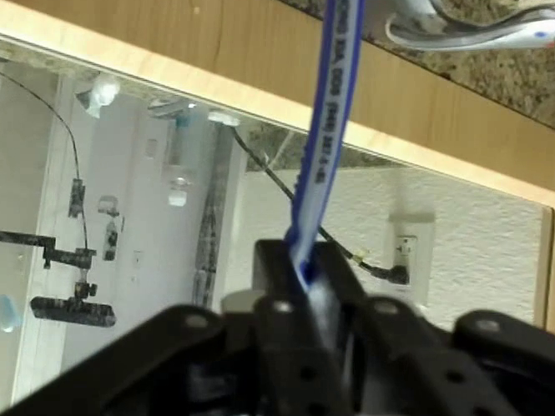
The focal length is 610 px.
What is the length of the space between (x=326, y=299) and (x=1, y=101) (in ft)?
6.02

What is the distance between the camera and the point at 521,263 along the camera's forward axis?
708 mm

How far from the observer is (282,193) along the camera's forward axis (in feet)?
3.13

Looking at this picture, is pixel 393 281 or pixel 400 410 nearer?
pixel 400 410

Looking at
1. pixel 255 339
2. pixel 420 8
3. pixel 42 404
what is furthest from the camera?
pixel 420 8

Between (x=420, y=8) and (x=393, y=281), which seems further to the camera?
(x=393, y=281)

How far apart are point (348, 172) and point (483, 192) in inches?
7.61

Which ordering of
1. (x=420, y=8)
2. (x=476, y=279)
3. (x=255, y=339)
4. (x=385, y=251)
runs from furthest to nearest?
(x=385, y=251)
(x=476, y=279)
(x=420, y=8)
(x=255, y=339)

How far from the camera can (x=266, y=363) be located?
10.1 centimetres

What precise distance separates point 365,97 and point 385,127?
1.06 inches

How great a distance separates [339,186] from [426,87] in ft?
1.46

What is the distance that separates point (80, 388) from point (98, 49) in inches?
8.56

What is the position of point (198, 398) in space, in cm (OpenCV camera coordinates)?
(-1.6, 3.8, 12.0)

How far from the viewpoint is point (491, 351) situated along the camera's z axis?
0.12 metres

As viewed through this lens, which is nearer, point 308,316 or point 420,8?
point 308,316

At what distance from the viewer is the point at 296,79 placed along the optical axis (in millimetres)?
359

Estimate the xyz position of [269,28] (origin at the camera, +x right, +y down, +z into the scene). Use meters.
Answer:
(-0.005, -0.100, 0.343)

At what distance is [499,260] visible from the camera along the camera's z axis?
0.72m

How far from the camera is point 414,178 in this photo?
2.655ft

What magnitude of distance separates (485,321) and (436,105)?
0.35m

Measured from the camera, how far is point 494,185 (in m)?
0.53

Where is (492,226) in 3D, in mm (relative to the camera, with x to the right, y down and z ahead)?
(241, 21, 734)

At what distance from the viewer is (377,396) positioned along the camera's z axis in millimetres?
125
